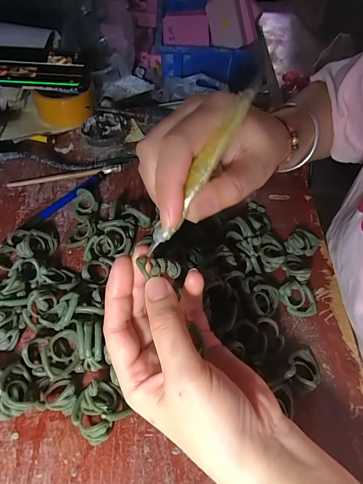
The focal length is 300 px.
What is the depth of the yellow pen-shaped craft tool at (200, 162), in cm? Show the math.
Edge pixels: (252, 84), (149, 256)
Actual size across the line of sight ~ 11.9 cm
Apparent size = sqrt((252 - 149)**2 + (256 - 84)**2) = 200 px
Distance from the camera = focal length * actual size / apparent size = 300 * 11.9 / 200 = 17.9 cm
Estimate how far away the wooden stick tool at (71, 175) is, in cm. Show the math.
Edge pixels: (6, 185), (121, 167)
Actual size across the line of sight ~ 15.1 cm
Apparent size = sqrt((121 - 6)**2 + (185 - 167)**2) = 116 px
Distance from the camera = focal length * actual size / apparent size = 300 * 15.1 / 116 = 39.1 cm
